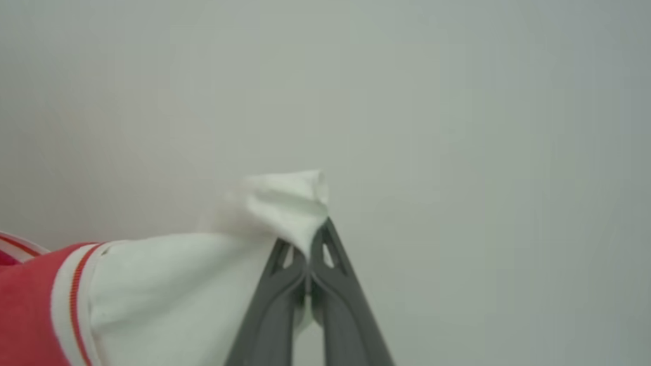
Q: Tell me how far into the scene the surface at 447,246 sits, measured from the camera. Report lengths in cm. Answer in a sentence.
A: It's 32.9cm away.
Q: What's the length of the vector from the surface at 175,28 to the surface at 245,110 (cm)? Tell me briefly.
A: About 9.5cm, straight-line.
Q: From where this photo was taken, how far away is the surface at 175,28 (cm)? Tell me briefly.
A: About 30.3cm from the camera.
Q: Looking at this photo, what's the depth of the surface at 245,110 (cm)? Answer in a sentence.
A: That's 31.3cm.
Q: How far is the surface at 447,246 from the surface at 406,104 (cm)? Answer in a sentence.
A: It comes to 13.8cm.
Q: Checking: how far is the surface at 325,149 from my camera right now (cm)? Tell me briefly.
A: About 31.8cm.
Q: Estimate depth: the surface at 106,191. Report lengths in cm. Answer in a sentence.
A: It's 33.0cm away.
